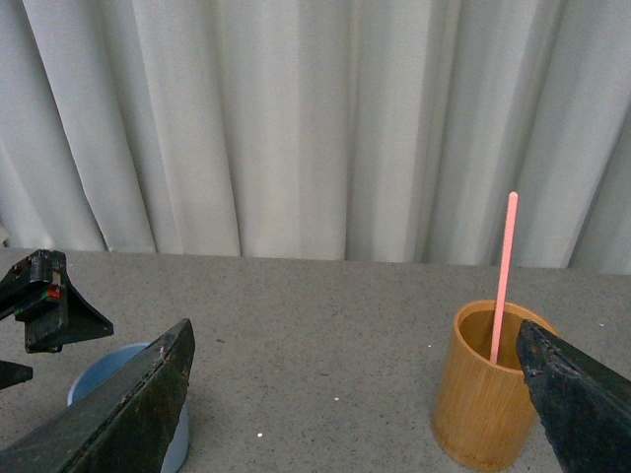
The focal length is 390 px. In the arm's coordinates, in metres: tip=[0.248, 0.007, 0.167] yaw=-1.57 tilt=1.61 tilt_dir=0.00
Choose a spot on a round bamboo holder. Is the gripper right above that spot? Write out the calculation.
Round bamboo holder: pixel (483, 419)
Going straight down, the gripper lands: below the image
Offset right in the image ~ 0.120 m
Offset up in the image ~ 0.132 m
Image right, in the arm's axes = (cos(yaw), sin(yaw)) = (cos(-1.57), sin(-1.57)) = (0.001, -1.000)
Image up, in the arm's axes = (-sin(yaw), cos(yaw)) = (1.000, 0.001)
Move = offset right * image right + offset up * image up = 0.120 * (0.001, -1.000) + 0.132 * (1.000, 0.001) = (0.132, -0.120) m
Goal = tip + move = (0.248, 0.007) + (0.132, -0.120) = (0.380, -0.113) m
Distance to move = sqrt(0.132**2 + (-0.120)**2) = 0.178 m
Lined up (within 0.02 m)? 0.178 >= 0.02, so no
